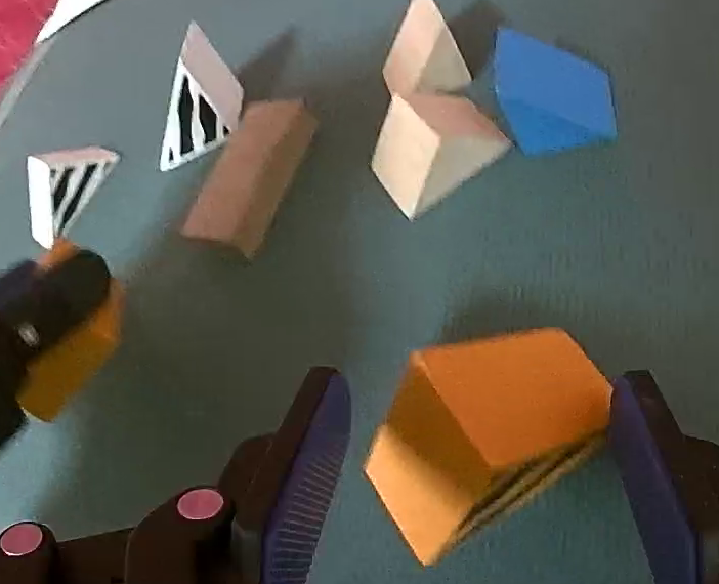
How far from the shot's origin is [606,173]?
0.16 meters

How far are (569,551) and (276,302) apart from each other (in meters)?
0.11

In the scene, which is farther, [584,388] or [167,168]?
[167,168]

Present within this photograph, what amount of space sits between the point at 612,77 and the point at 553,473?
0.401 ft

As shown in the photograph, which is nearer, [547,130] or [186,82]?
[547,130]

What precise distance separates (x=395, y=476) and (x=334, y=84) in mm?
163

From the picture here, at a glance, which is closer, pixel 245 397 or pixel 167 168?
pixel 245 397

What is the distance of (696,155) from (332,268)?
0.11 m

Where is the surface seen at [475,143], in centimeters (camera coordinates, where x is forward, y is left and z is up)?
(17.3, -3.2, 4.2)

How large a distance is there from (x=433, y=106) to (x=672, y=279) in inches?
3.47

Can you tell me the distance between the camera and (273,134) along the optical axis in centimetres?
21.4

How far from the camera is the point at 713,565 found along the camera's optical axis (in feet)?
0.21

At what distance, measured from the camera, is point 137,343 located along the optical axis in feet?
0.70

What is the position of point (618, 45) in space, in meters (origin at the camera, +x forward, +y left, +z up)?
(0.181, -0.082, 0.079)

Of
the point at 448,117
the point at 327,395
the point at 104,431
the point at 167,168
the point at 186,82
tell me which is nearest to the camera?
the point at 327,395

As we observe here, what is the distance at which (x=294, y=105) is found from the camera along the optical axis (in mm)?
218

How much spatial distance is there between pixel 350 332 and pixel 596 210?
74 millimetres

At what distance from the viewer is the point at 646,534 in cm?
8.3

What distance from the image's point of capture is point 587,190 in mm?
160

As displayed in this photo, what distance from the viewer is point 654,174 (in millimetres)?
151

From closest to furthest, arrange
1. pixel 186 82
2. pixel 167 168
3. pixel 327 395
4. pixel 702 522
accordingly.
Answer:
pixel 702 522, pixel 327 395, pixel 186 82, pixel 167 168

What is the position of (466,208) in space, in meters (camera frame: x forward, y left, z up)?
(0.176, -0.030, 0.024)

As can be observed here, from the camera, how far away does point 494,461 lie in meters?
0.11
